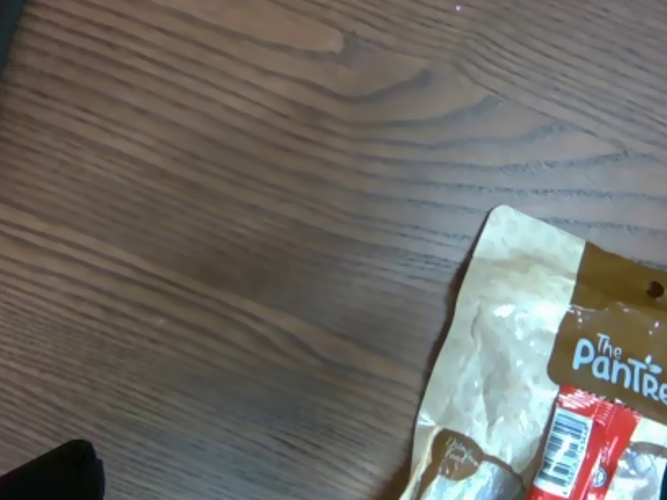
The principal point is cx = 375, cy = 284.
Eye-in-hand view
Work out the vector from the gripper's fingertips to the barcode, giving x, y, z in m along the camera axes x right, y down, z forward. 0.079, 0.023, 0.114
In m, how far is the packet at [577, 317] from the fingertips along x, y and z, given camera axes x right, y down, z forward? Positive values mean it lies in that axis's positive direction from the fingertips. 0.085, -0.020, 0.124
